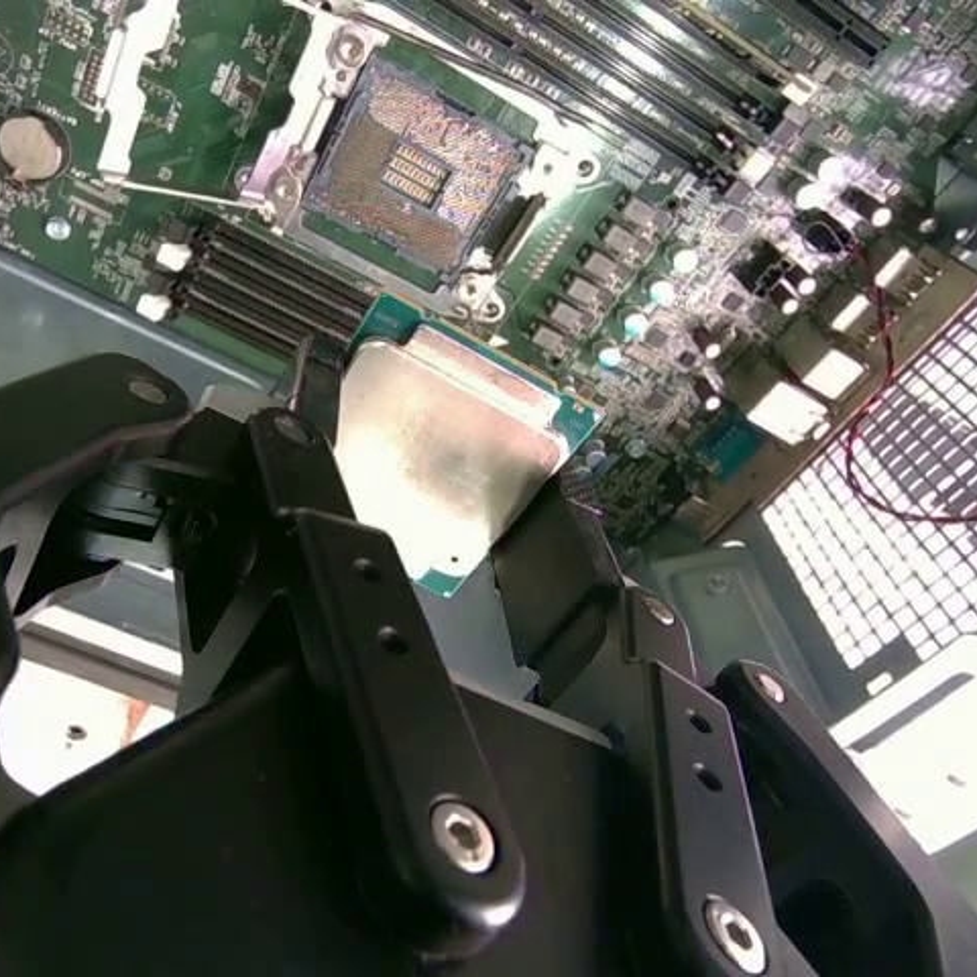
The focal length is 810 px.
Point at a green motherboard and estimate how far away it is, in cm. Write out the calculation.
Location: (627, 192)
Edges: (49, 270), (939, 270)
Size in the image = 939 - 49 = 890 px
True size ≈ 29.9 cm
Depth = focal length · true size / size in the image = 810 · 29.9 / 890 = 27.2 cm
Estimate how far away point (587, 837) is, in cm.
8.0
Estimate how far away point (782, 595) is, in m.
0.265
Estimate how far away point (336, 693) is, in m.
0.074
